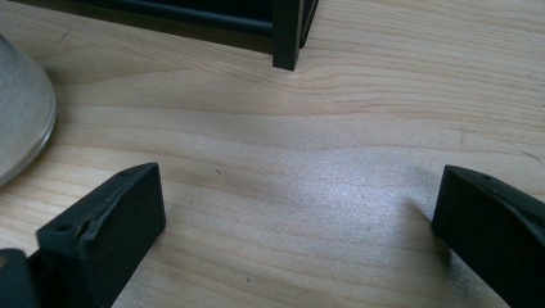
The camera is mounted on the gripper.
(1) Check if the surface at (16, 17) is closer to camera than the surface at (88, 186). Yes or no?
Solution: no
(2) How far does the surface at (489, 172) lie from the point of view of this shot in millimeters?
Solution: 127 millimeters
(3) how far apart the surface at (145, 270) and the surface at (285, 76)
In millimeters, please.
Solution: 114 millimeters
